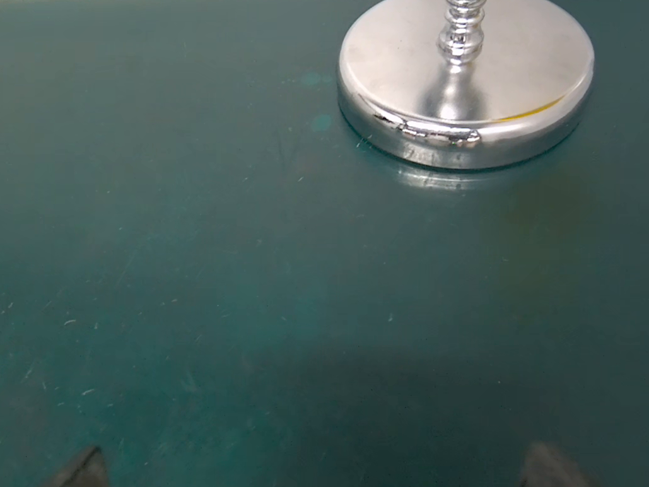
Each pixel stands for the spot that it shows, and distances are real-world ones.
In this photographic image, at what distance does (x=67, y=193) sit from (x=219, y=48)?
0.15 m

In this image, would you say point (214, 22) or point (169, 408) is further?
point (214, 22)

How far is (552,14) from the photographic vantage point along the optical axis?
0.27m

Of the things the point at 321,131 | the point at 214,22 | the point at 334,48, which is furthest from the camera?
the point at 214,22

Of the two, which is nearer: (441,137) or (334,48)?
(441,137)

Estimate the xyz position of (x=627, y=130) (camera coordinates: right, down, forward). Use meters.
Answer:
(0.167, -0.058, 0.239)

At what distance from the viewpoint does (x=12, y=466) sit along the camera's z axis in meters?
0.16

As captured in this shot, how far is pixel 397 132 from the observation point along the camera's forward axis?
238 millimetres

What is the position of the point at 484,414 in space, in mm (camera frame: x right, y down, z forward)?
(59, 59, 162)

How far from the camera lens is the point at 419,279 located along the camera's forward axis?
197 mm

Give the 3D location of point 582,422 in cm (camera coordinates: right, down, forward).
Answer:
(9.3, 6.0, 15.9)

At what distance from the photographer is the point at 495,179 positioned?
0.744ft

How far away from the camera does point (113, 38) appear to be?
0.35 m

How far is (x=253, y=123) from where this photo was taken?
0.881 feet

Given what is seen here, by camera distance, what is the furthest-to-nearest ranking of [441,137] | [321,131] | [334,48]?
1. [334,48]
2. [321,131]
3. [441,137]

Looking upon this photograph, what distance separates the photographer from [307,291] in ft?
0.65

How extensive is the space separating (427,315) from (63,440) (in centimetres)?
15.6

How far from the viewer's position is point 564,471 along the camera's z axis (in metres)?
0.09

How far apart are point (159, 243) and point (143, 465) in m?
0.10

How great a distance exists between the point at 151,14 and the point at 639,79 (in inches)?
14.66

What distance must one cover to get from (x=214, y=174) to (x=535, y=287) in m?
0.17

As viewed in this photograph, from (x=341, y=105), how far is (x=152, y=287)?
15.2cm
